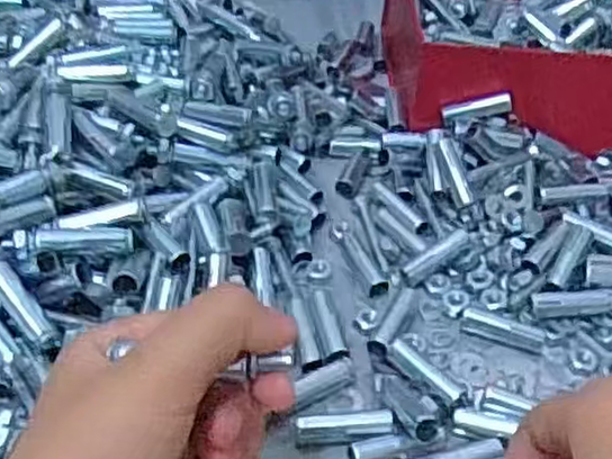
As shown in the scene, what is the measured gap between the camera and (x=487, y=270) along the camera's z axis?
1.316 feet

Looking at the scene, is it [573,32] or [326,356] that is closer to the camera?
[326,356]

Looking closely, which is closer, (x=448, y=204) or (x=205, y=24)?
(x=448, y=204)

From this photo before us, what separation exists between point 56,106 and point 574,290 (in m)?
0.270

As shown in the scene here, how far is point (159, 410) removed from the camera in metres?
0.209

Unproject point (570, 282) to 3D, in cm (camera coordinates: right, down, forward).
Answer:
(13.0, 2.6, 39.2)

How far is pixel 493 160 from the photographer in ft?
1.452

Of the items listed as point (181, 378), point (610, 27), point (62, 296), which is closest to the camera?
point (181, 378)

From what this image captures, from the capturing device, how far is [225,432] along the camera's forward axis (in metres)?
0.237

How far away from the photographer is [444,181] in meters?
0.436

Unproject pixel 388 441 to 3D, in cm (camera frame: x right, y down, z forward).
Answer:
(3.3, 8.6, 32.5)

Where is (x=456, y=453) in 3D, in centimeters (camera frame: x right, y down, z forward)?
(6.0, 8.9, 32.0)

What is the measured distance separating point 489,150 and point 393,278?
0.098 m

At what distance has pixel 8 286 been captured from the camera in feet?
1.120

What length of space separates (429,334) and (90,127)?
0.647ft

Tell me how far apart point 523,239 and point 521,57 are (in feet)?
0.397

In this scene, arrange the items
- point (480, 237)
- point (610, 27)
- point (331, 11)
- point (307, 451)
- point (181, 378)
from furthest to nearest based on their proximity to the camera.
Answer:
point (331, 11), point (610, 27), point (480, 237), point (307, 451), point (181, 378)

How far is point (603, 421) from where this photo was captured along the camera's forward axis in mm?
240

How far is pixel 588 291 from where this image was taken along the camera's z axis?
0.392 m

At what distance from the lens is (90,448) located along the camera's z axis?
0.204m

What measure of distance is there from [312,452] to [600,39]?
0.328m

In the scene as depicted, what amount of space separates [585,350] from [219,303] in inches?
8.57

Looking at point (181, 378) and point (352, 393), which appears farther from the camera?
point (352, 393)
